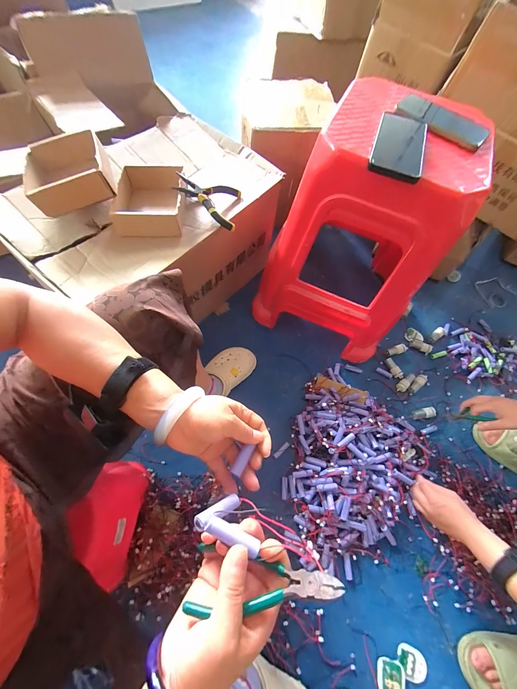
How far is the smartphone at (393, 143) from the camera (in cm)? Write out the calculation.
Opposite edges: (409, 118), (391, 177)
True size across the view ≈ 10.1 cm
Apparent size = √((409 - 391)² + (177 - 118)²) = 62 px
Focal length ≈ 270 px
Depth = focal length · true size / apparent size = 270 · 10.1 / 62 = 44.0 cm
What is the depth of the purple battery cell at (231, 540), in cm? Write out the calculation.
Opposite edges: (207, 522), (259, 551)
True size across the view ≈ 5.2 cm
Apparent size = √((259 - 207)² + (551 - 522)²) = 60 px
Depth = focal length · true size / apparent size = 270 · 5.2 / 60 = 23.4 cm
